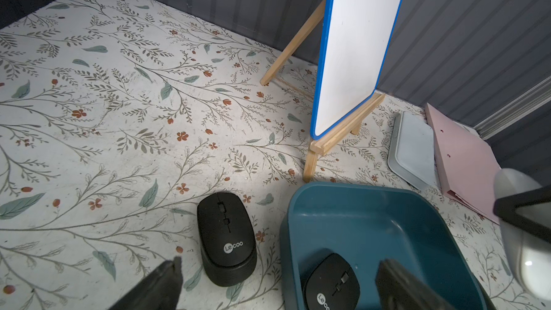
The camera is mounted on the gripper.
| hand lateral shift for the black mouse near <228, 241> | 0.05 metres left |
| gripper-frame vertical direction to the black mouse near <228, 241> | down |
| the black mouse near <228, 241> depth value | 0.22 metres |
